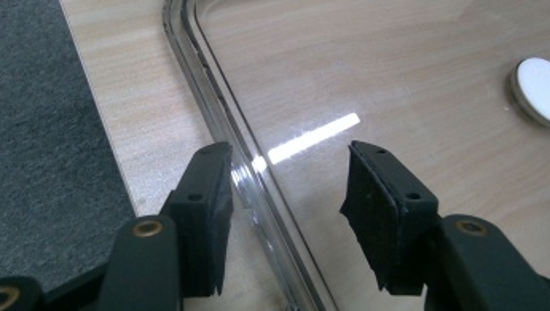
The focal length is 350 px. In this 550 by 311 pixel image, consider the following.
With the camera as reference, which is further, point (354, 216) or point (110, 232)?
point (110, 232)

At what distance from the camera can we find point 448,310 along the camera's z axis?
0.064 meters

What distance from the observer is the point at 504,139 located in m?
0.149

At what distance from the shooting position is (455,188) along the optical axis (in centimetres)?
13.3

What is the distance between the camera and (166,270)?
5.6cm

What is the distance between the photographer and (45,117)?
713mm

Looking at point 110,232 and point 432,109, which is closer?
point 432,109

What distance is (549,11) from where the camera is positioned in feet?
0.632

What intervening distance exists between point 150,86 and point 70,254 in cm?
66.9

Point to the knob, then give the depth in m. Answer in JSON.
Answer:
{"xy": [549, 93], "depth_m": 0.158}

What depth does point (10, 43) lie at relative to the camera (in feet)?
2.430

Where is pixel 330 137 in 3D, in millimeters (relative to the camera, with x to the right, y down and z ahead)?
(20, -6, 126)

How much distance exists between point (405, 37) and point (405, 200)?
0.111 meters

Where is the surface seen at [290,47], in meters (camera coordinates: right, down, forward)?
(0.006, -0.043, 0.136)

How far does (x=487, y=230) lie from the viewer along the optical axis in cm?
6.6

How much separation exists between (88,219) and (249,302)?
68.5cm

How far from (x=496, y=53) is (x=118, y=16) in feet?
0.555

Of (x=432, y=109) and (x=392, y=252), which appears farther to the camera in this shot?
(x=432, y=109)
